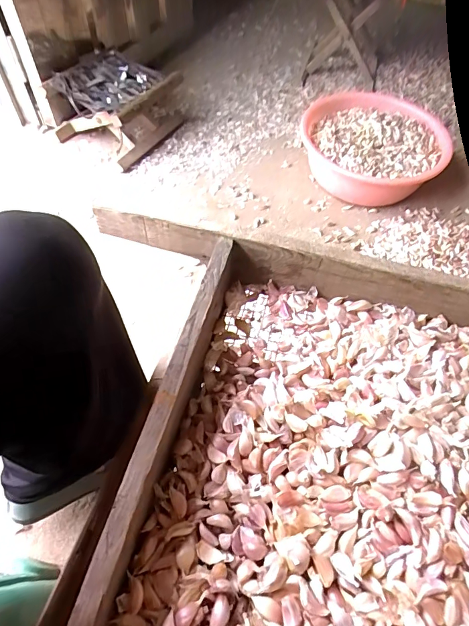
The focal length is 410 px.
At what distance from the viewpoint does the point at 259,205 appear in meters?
1.04

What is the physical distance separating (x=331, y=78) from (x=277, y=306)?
4.240ft

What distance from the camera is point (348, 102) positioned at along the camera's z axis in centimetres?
111.0

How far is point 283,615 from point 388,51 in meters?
1.84

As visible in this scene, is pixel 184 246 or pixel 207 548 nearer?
pixel 207 548

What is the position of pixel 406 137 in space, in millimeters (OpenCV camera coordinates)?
(439, -449, 1041)

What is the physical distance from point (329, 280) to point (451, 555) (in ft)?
0.88

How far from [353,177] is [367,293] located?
61.4 centimetres

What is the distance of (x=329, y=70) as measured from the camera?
1.45 meters

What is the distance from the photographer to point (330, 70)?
4.770 ft

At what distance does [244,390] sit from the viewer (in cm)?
39.8

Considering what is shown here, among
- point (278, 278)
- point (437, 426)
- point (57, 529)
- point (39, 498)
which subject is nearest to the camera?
point (437, 426)

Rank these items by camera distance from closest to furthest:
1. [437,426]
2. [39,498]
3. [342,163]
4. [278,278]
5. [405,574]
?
[405,574], [437,426], [278,278], [39,498], [342,163]

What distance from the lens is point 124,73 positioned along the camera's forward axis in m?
1.03

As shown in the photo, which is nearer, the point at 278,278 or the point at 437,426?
the point at 437,426

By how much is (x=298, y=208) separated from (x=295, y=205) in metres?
0.01

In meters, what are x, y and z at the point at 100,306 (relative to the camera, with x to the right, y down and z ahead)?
(-0.117, -0.006, 0.357)

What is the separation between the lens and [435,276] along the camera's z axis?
41.3cm

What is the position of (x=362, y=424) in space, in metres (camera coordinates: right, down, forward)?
(0.110, 0.097, 0.353)

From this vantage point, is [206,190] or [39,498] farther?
[206,190]

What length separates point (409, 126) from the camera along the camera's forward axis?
41.78 inches

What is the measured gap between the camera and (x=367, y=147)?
1017 millimetres

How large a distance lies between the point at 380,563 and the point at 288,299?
0.26 metres
